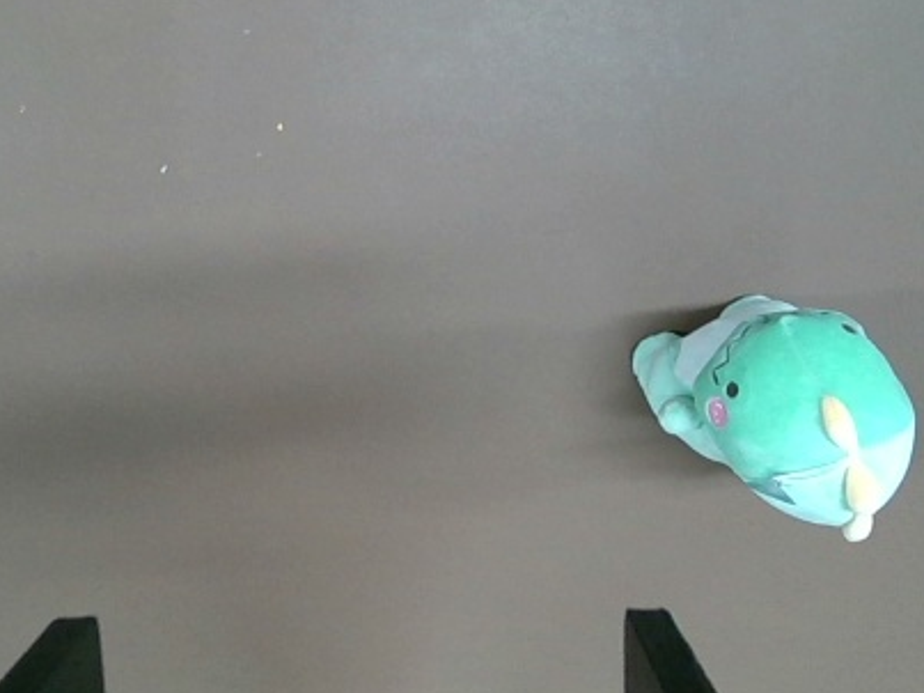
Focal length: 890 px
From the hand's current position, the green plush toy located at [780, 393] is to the right.
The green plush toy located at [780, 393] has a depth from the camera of 17 inches.
